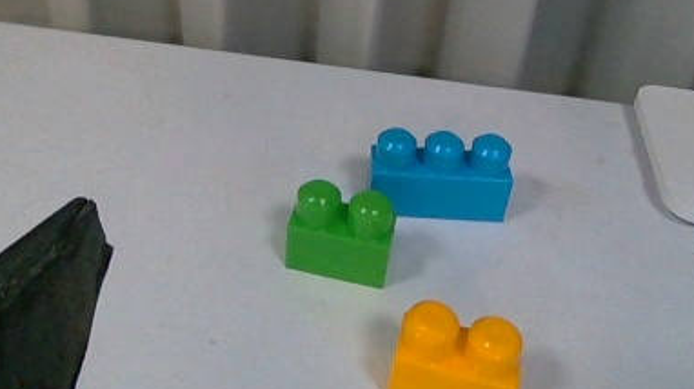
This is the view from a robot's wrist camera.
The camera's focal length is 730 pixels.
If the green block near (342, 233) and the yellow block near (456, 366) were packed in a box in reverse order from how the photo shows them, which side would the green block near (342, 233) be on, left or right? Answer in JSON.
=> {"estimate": "right"}
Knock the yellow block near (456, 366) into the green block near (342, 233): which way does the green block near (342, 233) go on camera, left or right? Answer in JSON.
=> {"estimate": "left"}
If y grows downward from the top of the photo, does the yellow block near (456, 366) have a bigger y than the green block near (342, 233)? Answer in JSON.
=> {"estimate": "yes"}
